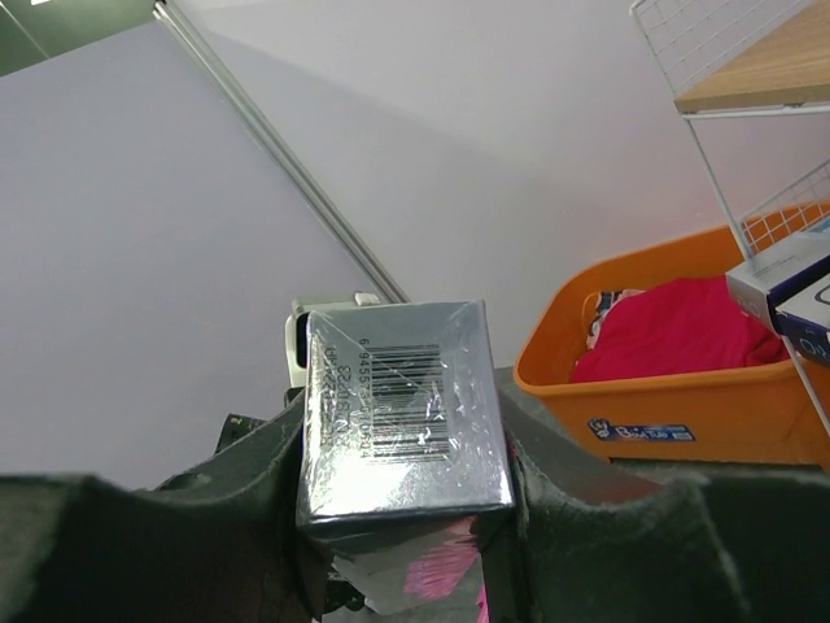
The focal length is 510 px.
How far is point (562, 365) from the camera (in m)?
0.764
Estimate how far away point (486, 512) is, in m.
0.085
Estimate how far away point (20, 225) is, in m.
0.730
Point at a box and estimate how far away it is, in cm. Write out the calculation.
Location: (405, 492)
Endpoints: (303, 462), (506, 455)
Apparent size = √((506 − 303)² + (462 − 455)²) = 203 px
Real size ≈ 3.6 cm
Distance = focal length × real size / apparent size = 510 × 3.6 / 203 = 9.0 cm
